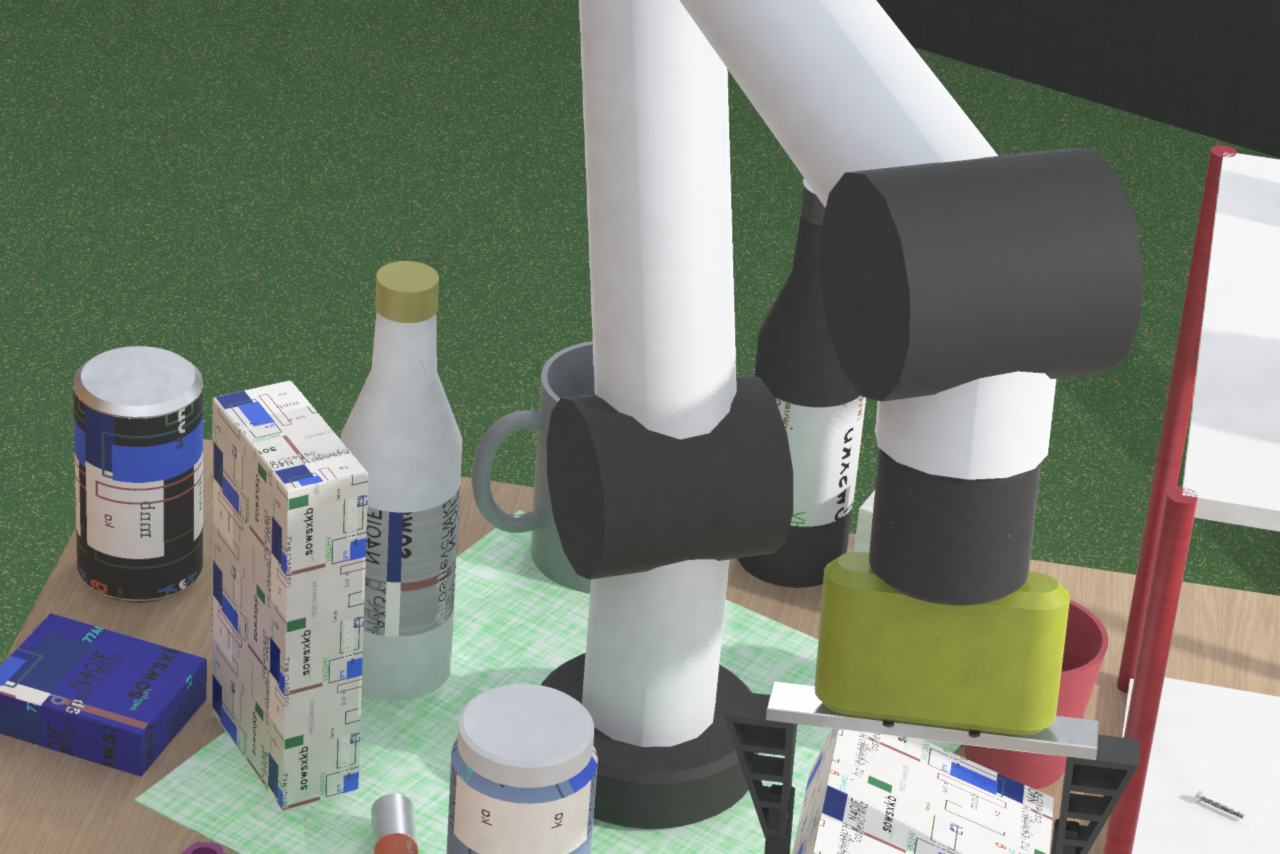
Q: Range to the box at <288, 593>?
A: 1.03 m
B: 1.62 m
A: B: 1.62 m
Q: Could you tell me how far apart the point at <638, 741> and the point at <882, 182> really are?
A: 0.29 m
B: 0.49 m
C: 0.83 m
A: B: 0.49 m
Q: Tell me if the can at <138, 473> is beyond 0.8 m from the camera.
A: Yes
B: No
A: A: Yes
Q: ok so the point at <638, 741> and the point at <882, 182>, which one is further away from the camera in this shot
A: the point at <882, 182>
B: the point at <638, 741>
A: B: the point at <638, 741>
Q: Estimate the camera's range to the point at <1239, 738>.
A: 0.88 m
B: 1.78 m
C: 0.22 m
D: 0.44 m
A: B: 1.78 m
Q: Let me know the depth of the bottle at <407, 492>.
A: 1.71 m
B: 2.62 m
C: 1.11 m
A: A: 1.71 m
